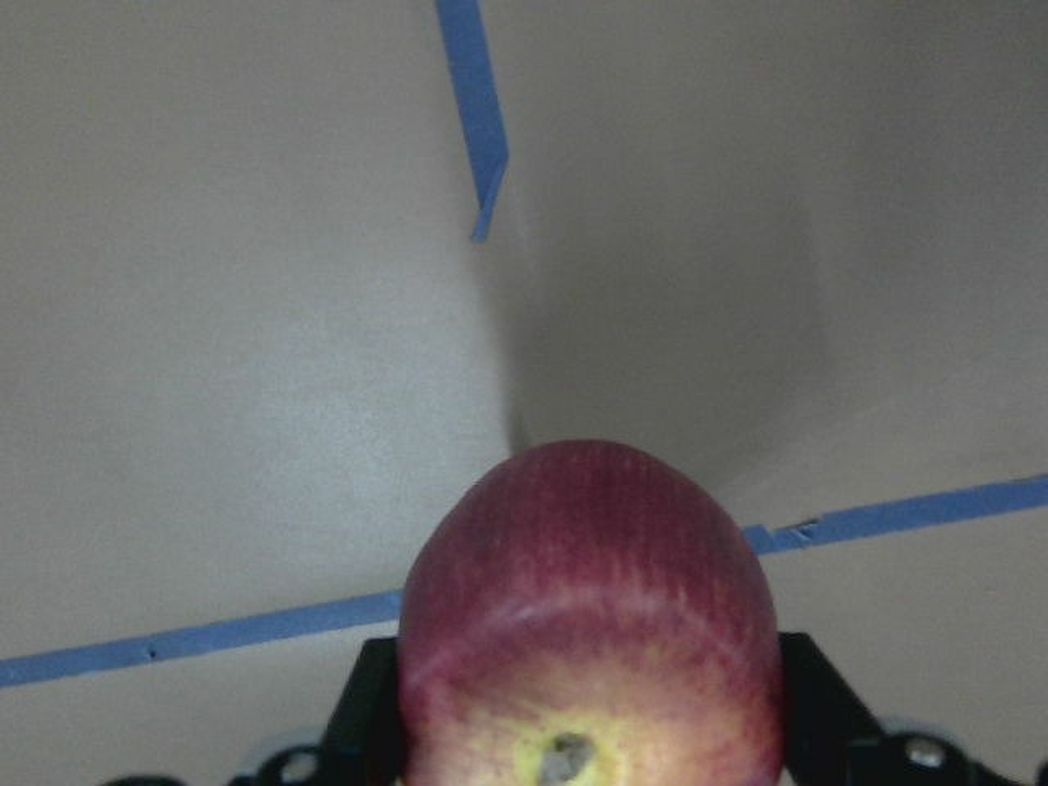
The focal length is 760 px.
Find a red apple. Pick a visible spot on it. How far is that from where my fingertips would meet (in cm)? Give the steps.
Where the fingertips would meet: pixel (583, 667), depth ≈ 16.0 cm
Red apple: pixel (591, 637), depth ≈ 12.3 cm
Forward = object depth - fingertip depth = 12.3 - 16.0 = -3.7 cm
Right of the fingertips ≈ -0.1 cm
Down from the fingertips ≈ -1.8 cm
Distance = √(forward² + right² + down²) = √((-3.7)² + (-0.1)² + (-1.8)²) = 4.1 cm
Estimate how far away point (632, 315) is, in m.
0.197
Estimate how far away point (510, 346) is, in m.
0.201
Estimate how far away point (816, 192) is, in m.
0.186
